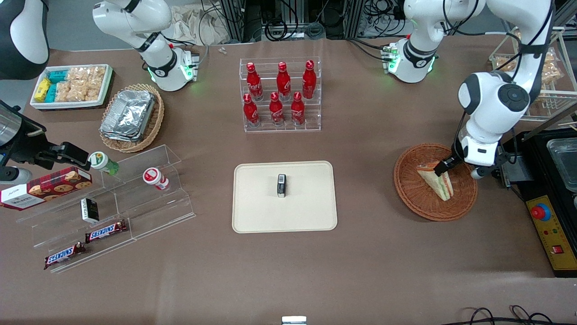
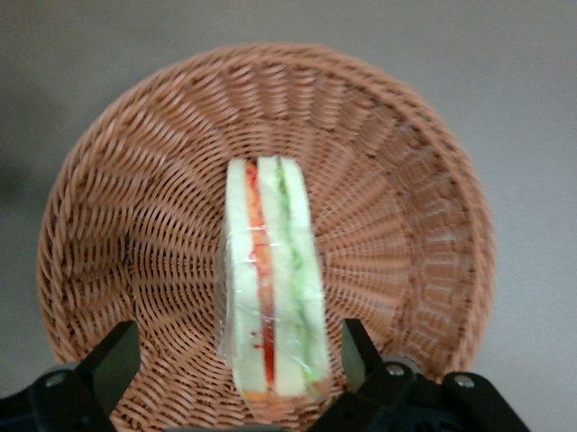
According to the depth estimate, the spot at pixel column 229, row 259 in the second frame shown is 19 cm from the camera.
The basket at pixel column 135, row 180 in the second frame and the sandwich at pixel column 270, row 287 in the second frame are 13 cm apart.
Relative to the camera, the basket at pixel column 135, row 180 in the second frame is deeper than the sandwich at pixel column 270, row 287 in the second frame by 6 cm.
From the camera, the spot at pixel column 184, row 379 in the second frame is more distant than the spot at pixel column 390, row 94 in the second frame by 5 cm.
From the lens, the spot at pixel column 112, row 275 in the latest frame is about 25 cm away.
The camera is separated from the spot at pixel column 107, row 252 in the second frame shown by 24 cm.
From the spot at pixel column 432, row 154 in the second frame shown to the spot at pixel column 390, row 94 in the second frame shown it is 5 cm.
